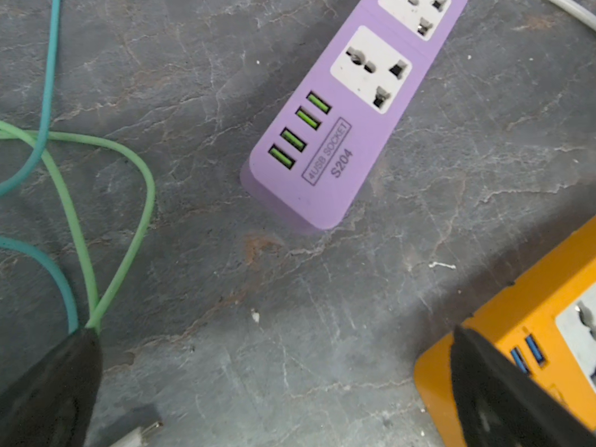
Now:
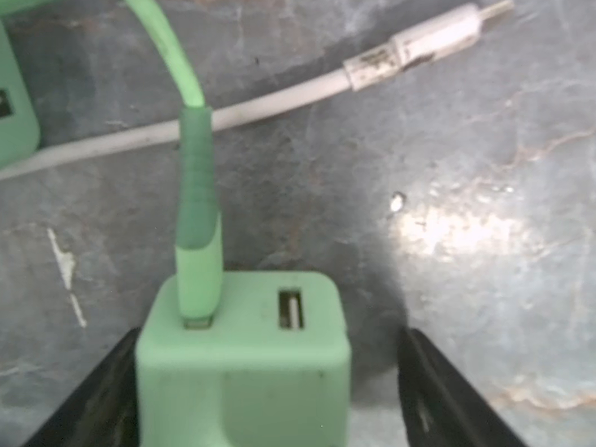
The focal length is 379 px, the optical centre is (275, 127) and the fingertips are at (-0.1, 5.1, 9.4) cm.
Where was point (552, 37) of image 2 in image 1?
[197, 424]
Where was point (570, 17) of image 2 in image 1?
[204, 410]
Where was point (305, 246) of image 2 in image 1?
out of view
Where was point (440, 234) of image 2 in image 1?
out of view
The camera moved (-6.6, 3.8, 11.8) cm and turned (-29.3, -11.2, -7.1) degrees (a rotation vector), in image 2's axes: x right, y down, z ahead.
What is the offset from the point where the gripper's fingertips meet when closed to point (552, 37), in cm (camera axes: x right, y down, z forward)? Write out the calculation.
In image 1: (197, 424)
Lens distortion: small
With the camera's turn undone = (197, 424) rotated by (29.3, 11.2, 7.1) degrees = (264, 178)
Shift in x = 264 − 552 = -288 px
Pixels from centre = 264 − 275 = -11 px
Depth = (focal length × move right − pixels from centre × move ahead) / shift = (379 × (-6.6) − (-11) × 11.8) / (-288) = (-2501.4 − (-129.8)) / (-288) = -2371.6 / (-288) = 8.2 cm
Right of the camera ≈ 6.0 cm
Down from the camera ≈ -1.8 cm
Offset = (right, down, depth) − fingertips = (6.0, -1.8, 8.2) − (-0.1, 5.1, 9.4) = (6.1, -6.9, -1.2) cm
Between the fingers? no
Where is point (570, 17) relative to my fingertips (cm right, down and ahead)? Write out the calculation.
In image 1: (204, 410)
Lens distortion: small
With the camera's turn undone = (204, 410) rotated by (29.3, 11.2, 7.1) degrees = (270, 170)
Shift in x = 270 − 570 = -300 px
Pixels from centre = 270 − 275 = -5 px
Depth = (focal length × move right − pixels from centre × move ahead) / shift = (379 × (-6.6) − (-5) × 11.8) / (-300) = (-2501.4 − (-59)) / (-300) = -2442.4 / (-300) = 8.1 cm
Right of the camera ≈ 6.3 cm
Down from the camera ≈ -2.2 cm
Offset = (right, down, depth) − fingertips = (6.3, -2.2, 8.1) − (-0.1, 5.1, 9.4) = (6.4, -7.3, -1.3) cm
Between the fingers? no
